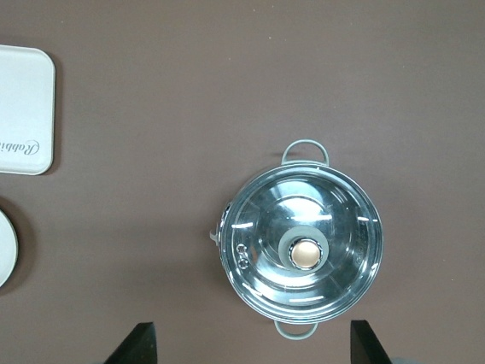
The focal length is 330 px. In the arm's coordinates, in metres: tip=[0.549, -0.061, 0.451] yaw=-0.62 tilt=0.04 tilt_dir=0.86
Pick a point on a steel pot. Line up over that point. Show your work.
Steel pot: pixel (301, 252)
Going straight down, the gripper lands at: (266, 223)
Gap right in the picture ~ 0.048 m
Gap up in the picture ~ -0.023 m
Picture right, in the arm's axes = (cos(yaw), sin(yaw)) = (cos(-0.62), sin(-0.62)) = (0.814, -0.581)
Picture up, in the arm's axes = (-sin(yaw), cos(yaw)) = (0.581, 0.814)
Move = gap right * picture right + gap up * picture up = 0.048 * (0.814, -0.581) + (-0.023) * (0.581, 0.814) = (0.026, -0.047) m
Goal = tip + move = (0.549, -0.061) + (0.026, -0.047) = (0.575, -0.108) m
Distance to move = sqrt(0.026**2 + (-0.047)**2) = 0.054 m
Lined up before moving (within 0.02 m)? 0.054 >= 0.02, so no
